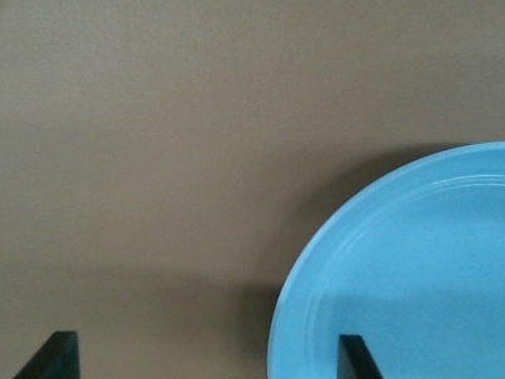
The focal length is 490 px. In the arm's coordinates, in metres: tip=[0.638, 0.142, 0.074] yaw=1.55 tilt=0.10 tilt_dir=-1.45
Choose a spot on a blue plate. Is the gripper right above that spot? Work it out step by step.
Blue plate: pixel (465, 284)
Spot straight below the gripper: (235, 275)
Error right in the image ~ 0.108 m
Error up in the image ~ -0.001 m
Image right, in the arm's axes = (cos(yaw), sin(yaw)) = (cos(1.55), sin(1.55)) = (0.021, 1.000)
Image up, in the arm's axes = (-sin(yaw), cos(yaw)) = (-1.000, 0.021)
Move = error right * image right + error up * image up = 0.108 * (0.021, 1.000) + (-0.001) * (-1.000, 0.021) = (0.003, 0.108) m
New position = tip + move = (0.638, 0.142) + (0.003, 0.108) = (0.641, 0.250) m
Distance to move = sqrt(0.003**2 + 0.108**2) = 0.108 m
Lined up (within 0.02 m)? 0.108 >= 0.02, so no
